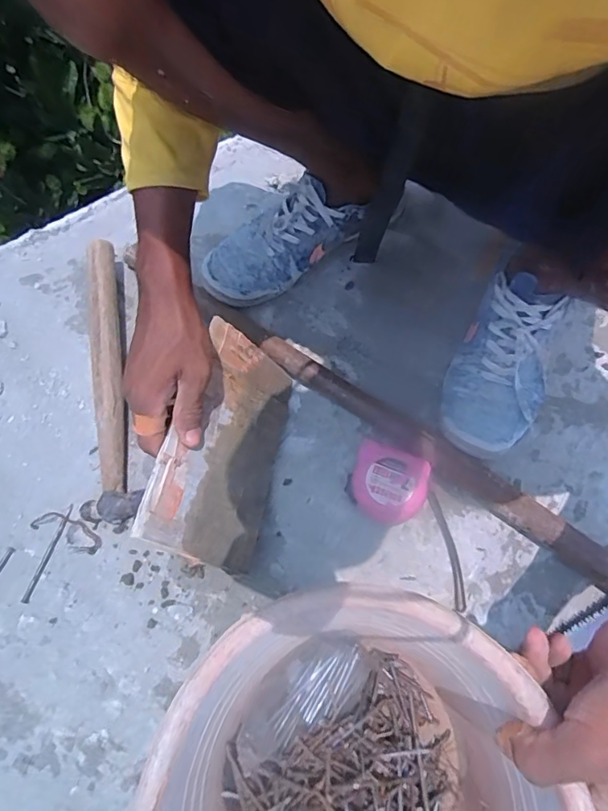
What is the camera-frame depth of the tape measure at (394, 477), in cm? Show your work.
Opposite edges: (352, 471), (426, 499)
Real span parallel to the image plane: about 8.3 cm
Span in pixels = sqrt((426 - 352)^2 + (499 - 471)^2) = 79 px
Focal length: about 490 px
Distance = focal length * real span / span in pixels = 490 * 8.3 / 79 = 51.5 cm
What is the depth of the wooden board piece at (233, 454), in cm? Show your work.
Opposite edges: (258, 347), (183, 557)
Real span parallel to the image plane: about 21.8 cm
Span in pixels = sqrt((258 - 183)^2 + (557 - 347)^2) = 223 px
Distance = focal length * real span / span in pixels = 490 * 21.8 / 223 = 47.9 cm
